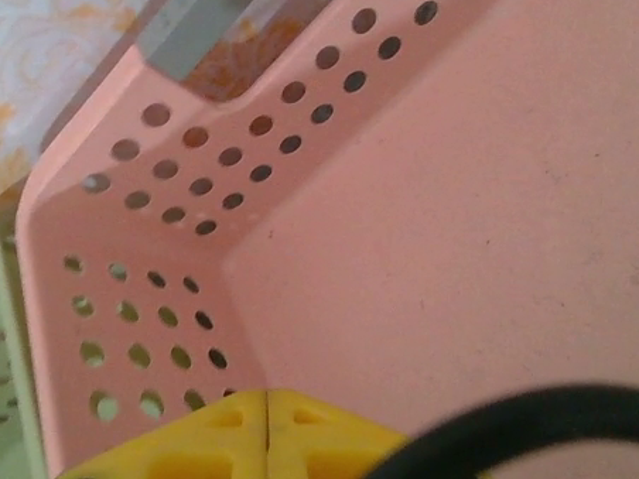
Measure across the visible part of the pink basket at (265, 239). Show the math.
Real size ≈ 16.7 cm
Edges: (23, 200), (614, 124)
Apparent size = sqrt((614 - 23)^2 + (200 - 124)^2) = 596 px
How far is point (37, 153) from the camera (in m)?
0.179
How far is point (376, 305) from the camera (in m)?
0.172
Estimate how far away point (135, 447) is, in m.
0.072
